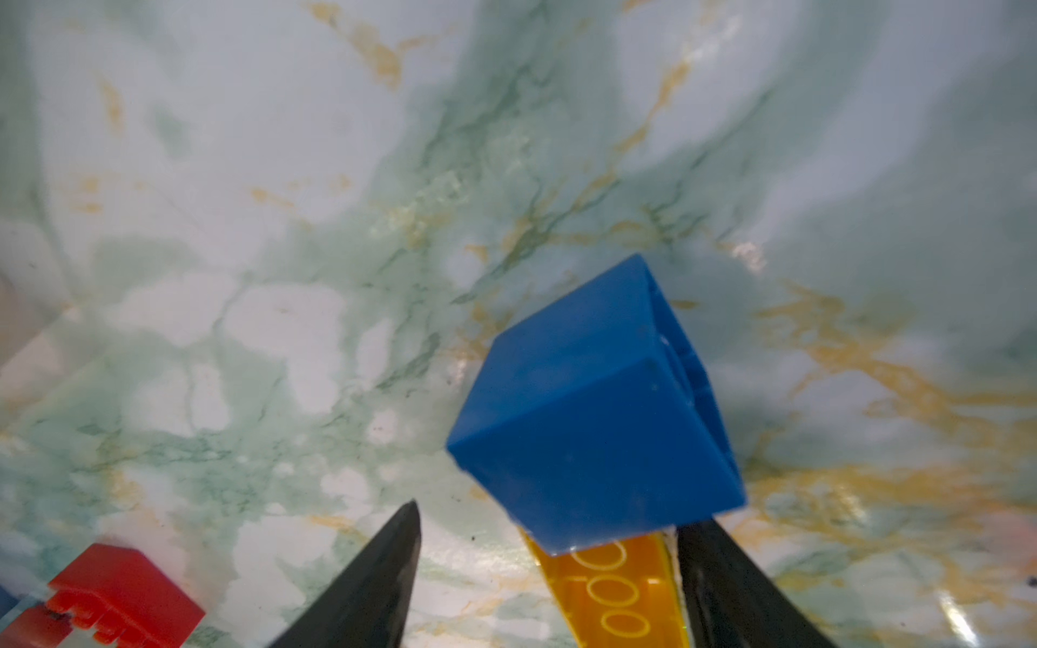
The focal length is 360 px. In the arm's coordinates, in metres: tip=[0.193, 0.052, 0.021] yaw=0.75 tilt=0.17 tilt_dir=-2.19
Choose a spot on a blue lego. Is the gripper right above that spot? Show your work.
Blue lego: pixel (588, 435)
Where the gripper would land: (543, 522)
Gap right in the picture: about 0.010 m
Gap up in the picture: about 0.050 m
Picture right, in the arm's axes = (cos(yaw), sin(yaw)) = (cos(0.75), sin(0.75)) = (0.732, 0.682)
Picture up, in the arm's axes = (-sin(yaw), cos(yaw)) = (-0.682, 0.732)
Move = gap right * picture right + gap up * picture up = 0.010 * (0.732, 0.682) + 0.050 * (-0.682, 0.732) = (-0.027, 0.043) m
Goal = tip + move = (0.193, 0.052) + (-0.027, 0.043) = (0.166, 0.095) m
Distance to move = sqrt((-0.027)^2 + 0.043^2) = 0.051 m
Lined up (within 0.02 m)? 0.051 >= 0.02, so no
